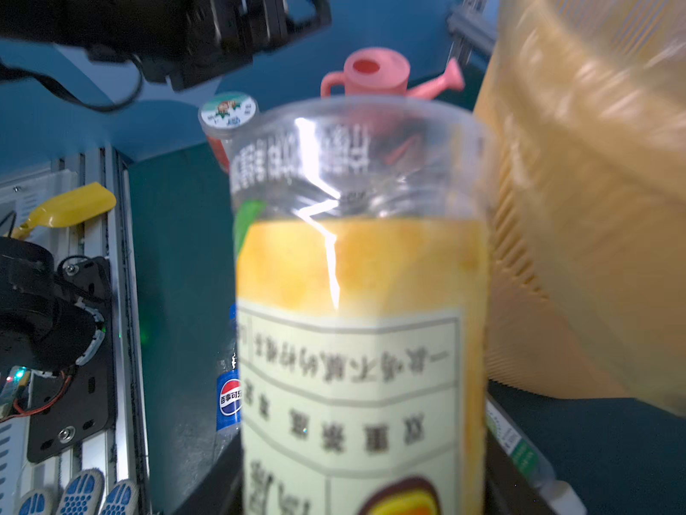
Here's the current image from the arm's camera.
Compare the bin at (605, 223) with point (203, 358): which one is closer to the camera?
The bin at (605, 223)
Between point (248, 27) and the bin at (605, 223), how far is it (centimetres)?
19.5 cm
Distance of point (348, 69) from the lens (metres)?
0.354 m
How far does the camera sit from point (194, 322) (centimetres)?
36.2 cm
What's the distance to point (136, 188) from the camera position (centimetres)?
46.2 cm
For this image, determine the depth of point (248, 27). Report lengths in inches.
6.4 in
